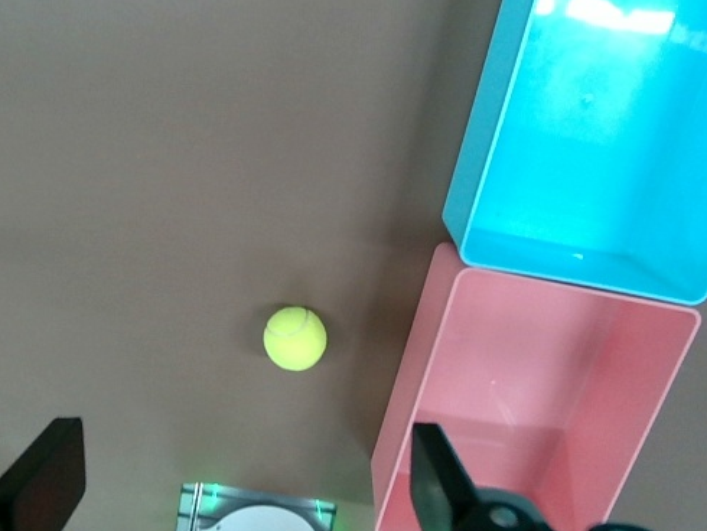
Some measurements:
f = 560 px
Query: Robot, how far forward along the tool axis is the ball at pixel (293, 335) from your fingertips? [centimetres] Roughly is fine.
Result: roughly 40cm
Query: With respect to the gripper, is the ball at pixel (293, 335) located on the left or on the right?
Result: right
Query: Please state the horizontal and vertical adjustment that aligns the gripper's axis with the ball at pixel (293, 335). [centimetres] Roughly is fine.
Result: right: 2cm, then down: 9cm
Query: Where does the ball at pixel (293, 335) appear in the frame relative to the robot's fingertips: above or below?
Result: above
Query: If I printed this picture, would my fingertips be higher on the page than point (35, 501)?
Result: yes
